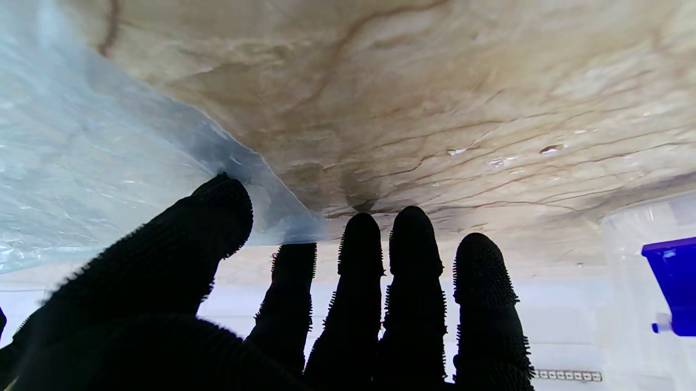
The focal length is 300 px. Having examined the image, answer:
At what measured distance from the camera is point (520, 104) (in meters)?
0.069

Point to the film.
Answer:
(81, 163)

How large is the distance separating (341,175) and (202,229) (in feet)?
0.156

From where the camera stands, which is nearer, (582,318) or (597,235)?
(597,235)

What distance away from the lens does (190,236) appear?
0.227ft

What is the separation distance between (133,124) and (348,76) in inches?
2.30

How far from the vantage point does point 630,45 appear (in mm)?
54

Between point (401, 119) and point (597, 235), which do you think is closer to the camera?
point (401, 119)

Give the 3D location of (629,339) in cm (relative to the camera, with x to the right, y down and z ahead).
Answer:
(26.3, 13.5, 27.5)

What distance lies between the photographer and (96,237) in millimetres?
181

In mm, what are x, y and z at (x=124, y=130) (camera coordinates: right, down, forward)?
(-61, -18, 80)

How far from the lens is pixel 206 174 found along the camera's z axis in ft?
0.332

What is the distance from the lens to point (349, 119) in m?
0.075

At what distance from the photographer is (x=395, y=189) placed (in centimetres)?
11.4

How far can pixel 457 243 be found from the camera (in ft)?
0.595

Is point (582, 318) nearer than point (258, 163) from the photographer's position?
No

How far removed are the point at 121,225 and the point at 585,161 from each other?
211 millimetres

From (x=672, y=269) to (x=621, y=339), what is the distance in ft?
0.877
